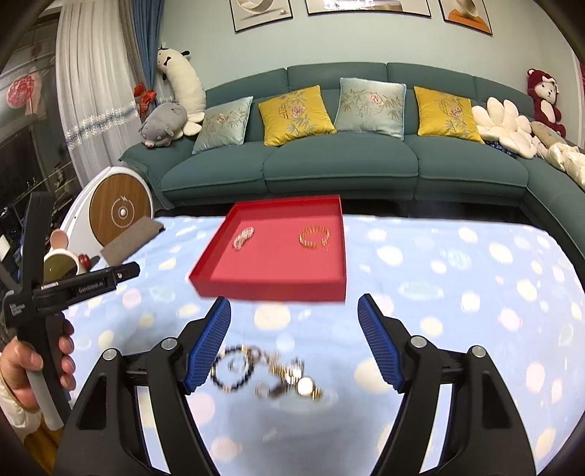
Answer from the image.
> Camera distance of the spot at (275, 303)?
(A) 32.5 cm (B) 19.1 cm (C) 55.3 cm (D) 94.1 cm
(A)
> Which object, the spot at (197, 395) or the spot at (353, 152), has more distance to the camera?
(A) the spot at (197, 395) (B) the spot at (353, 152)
(B)
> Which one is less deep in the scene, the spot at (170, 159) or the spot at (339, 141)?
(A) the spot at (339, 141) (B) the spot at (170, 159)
(A)
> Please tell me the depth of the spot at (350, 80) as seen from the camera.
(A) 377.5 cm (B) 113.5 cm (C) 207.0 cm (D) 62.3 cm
(B)
